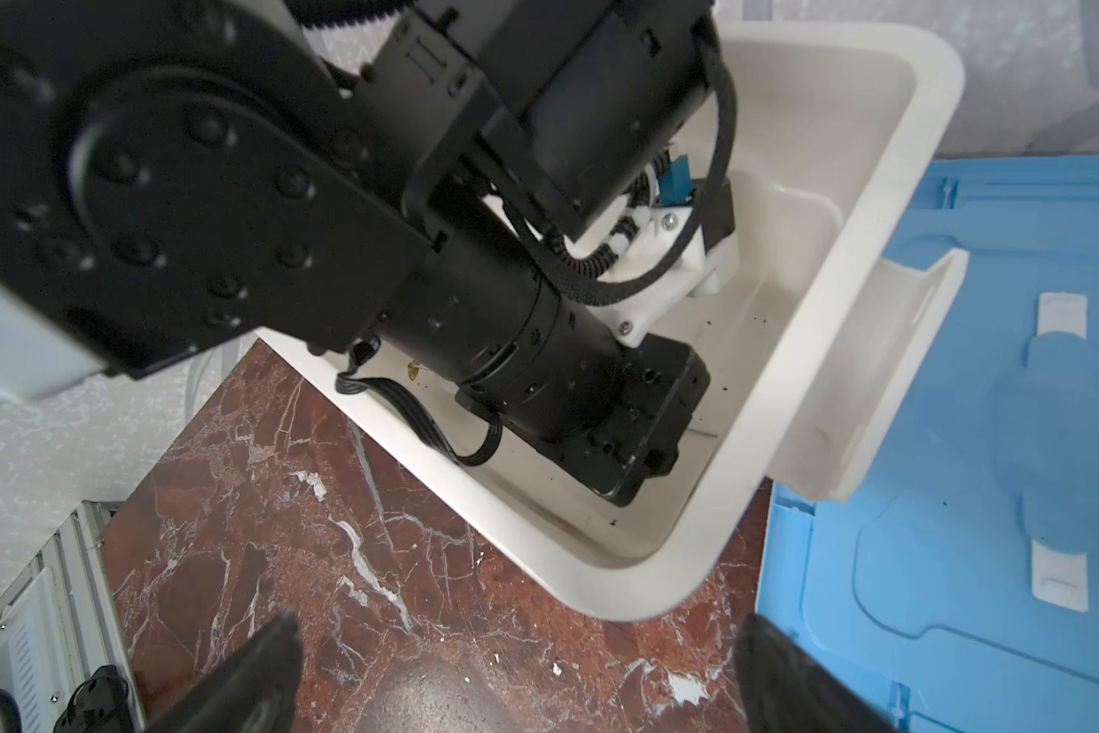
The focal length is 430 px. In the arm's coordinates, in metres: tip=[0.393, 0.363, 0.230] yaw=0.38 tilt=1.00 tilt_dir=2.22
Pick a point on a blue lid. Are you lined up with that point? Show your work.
Blue lid: pixel (895, 575)
Where the gripper would land if lowered straight down: (634, 625)
Error right in the image ≈ 0.141 m
Error up in the image ≈ 0.022 m
Image right, in the arm's axes = (cos(yaw), sin(yaw)) = (cos(0.38), sin(0.38)) = (0.929, 0.371)
Image up, in the arm's axes = (-sin(yaw), cos(yaw)) = (-0.371, 0.929)
Move = error right * image right + error up * image up = 0.141 * (0.929, 0.371) + 0.022 * (-0.371, 0.929) = (0.123, 0.073) m
Target = tip + move = (0.393, 0.363) + (0.123, 0.073) = (0.516, 0.436) m
Distance to move = sqrt(0.123^2 + 0.073^2) = 0.143 m
Lined up (within 0.02 m)? 0.143 >= 0.02, so no
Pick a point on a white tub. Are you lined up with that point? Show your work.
White tub: pixel (814, 333)
Where the gripper would land if lowered straight down: (634, 625)
Error right in the image ≈ 0.088 m
Error up in the image ≈ 0.077 m
Image right, in the arm's axes = (cos(yaw), sin(yaw)) = (cos(0.38), sin(0.38)) = (0.929, 0.371)
Image up, in the arm's axes = (-sin(yaw), cos(yaw)) = (-0.371, 0.929)
Move = error right * image right + error up * image up = 0.088 * (0.929, 0.371) + 0.077 * (-0.371, 0.929) = (0.053, 0.104) m
Target = tip + move = (0.393, 0.363) + (0.053, 0.104) = (0.446, 0.467) m
Distance to move = sqrt(0.053^2 + 0.104^2) = 0.117 m
Lined up (within 0.02 m)? 0.117 >= 0.02, so no
